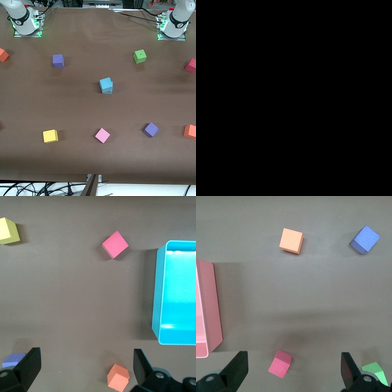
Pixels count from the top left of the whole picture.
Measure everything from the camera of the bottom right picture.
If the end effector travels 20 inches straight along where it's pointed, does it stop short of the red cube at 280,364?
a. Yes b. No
b
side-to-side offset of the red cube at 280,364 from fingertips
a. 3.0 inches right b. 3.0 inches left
b
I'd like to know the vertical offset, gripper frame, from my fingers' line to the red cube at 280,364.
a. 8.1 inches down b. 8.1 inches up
a
